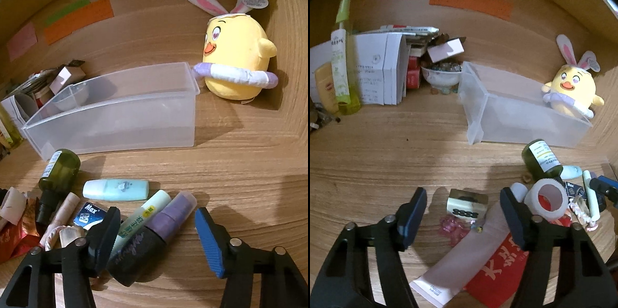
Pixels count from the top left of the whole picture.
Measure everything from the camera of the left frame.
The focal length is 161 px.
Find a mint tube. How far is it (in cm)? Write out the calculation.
Position in the image: (115, 189)
Edges: (115, 178), (115, 201)
Size in pixels = 201 - 178 = 23 px
Physical size ≈ 2.3 cm
Depth = focal length × physical size / size in pixels = 161 × 2.3 / 23 = 16.1 cm
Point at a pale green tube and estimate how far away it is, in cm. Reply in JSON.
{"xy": [141, 219], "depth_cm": 12.5}
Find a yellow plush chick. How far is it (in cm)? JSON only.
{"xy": [234, 63], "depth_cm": 17.7}
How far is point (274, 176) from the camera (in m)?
0.14
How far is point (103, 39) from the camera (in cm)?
27.5
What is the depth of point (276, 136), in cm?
18.3
